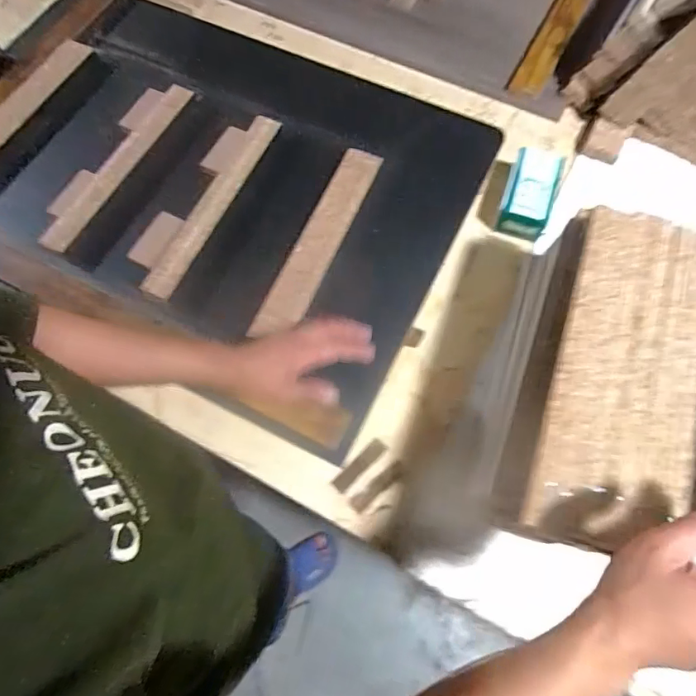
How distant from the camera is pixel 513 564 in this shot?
52.2 centimetres

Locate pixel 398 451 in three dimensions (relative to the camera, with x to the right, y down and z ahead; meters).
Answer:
(0.059, 0.121, 0.566)

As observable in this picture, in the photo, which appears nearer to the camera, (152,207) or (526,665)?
(526,665)

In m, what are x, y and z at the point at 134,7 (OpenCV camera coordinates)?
(-0.359, -0.572, 0.813)

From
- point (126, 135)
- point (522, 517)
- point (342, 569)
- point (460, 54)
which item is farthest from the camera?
point (342, 569)

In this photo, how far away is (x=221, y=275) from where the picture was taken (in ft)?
2.02

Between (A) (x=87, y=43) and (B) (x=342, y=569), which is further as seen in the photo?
(B) (x=342, y=569)

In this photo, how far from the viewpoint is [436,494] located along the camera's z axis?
0.54 m

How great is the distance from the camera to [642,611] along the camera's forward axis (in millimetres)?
279

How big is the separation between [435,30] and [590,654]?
34.54 inches

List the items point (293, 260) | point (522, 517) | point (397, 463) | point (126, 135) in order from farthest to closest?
point (126, 135) > point (293, 260) > point (397, 463) > point (522, 517)

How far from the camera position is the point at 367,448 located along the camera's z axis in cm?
56.8

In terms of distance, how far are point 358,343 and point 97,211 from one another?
0.42 m

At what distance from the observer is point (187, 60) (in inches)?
30.47

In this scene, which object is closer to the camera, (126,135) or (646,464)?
(646,464)

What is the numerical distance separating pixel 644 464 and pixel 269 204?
0.52m

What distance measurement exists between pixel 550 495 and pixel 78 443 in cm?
33.2

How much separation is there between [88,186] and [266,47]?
1.202ft

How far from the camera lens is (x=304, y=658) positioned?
1.10m

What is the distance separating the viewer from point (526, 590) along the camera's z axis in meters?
0.51

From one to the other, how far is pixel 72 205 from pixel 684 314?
0.72m

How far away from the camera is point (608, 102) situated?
0.69 metres

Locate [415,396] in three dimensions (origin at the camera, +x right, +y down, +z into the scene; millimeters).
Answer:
(82, 59, 590)
